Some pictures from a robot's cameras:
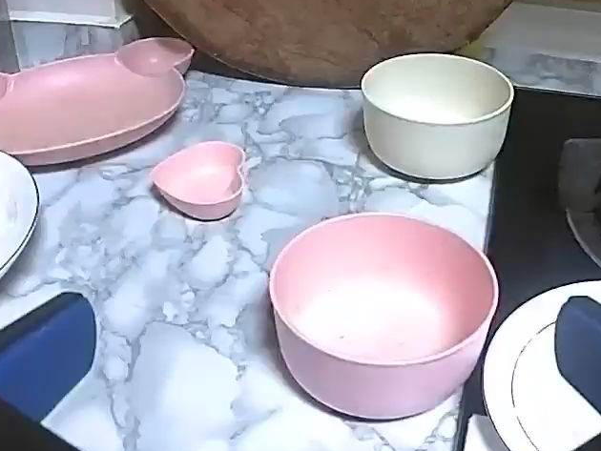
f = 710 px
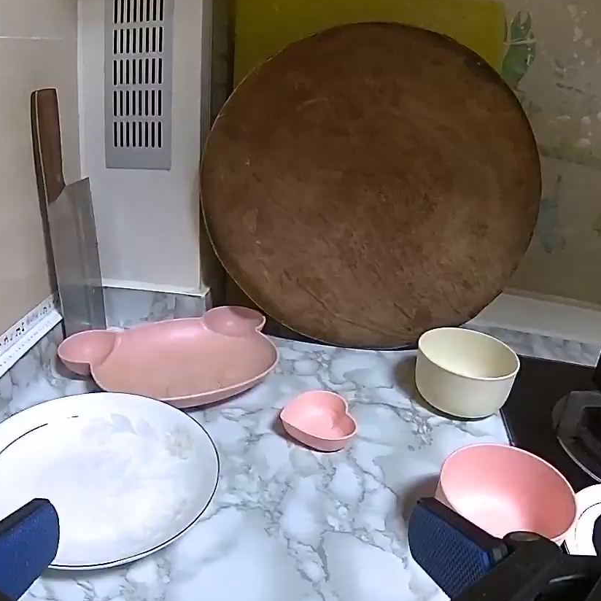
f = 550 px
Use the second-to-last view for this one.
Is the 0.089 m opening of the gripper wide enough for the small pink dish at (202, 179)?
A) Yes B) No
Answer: A
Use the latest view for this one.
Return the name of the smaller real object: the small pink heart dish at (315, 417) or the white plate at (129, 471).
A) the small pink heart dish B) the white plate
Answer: A
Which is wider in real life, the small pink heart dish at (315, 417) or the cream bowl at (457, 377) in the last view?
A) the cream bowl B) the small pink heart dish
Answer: A
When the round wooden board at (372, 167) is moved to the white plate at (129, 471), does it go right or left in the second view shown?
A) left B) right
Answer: A
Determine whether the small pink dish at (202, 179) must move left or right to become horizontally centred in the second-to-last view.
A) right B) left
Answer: A
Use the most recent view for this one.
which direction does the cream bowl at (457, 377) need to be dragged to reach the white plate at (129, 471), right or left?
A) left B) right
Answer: A
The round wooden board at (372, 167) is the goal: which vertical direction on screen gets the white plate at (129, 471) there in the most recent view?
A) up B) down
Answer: A
